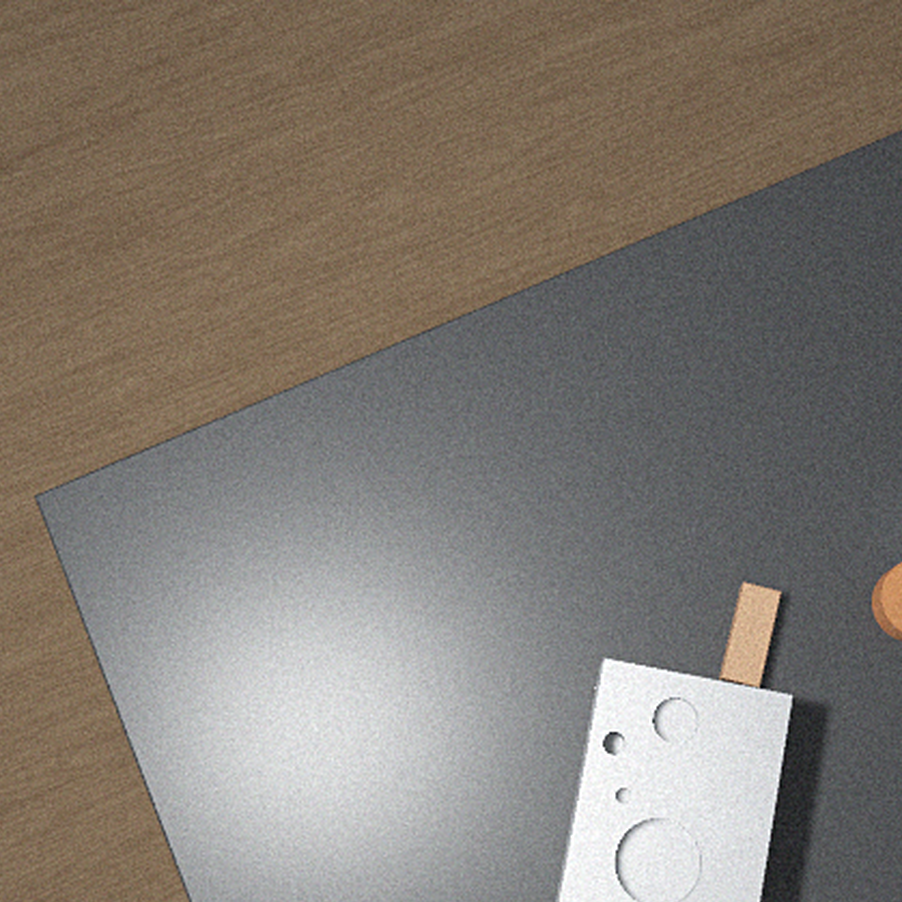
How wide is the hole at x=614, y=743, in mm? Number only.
12

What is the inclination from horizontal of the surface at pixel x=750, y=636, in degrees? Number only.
0

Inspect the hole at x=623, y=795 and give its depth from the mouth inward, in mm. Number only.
10

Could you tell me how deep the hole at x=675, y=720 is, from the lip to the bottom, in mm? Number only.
10

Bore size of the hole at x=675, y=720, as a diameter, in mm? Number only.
25

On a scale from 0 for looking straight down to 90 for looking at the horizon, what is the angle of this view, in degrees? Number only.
15

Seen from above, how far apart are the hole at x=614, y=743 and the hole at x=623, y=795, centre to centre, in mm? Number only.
28

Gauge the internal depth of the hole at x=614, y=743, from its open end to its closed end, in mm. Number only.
21

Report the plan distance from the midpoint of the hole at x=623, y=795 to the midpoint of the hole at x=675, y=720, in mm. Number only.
49

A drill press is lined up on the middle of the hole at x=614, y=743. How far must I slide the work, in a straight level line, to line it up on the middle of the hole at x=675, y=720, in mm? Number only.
35

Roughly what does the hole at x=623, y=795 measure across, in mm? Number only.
8

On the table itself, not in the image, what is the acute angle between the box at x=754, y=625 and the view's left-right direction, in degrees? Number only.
75

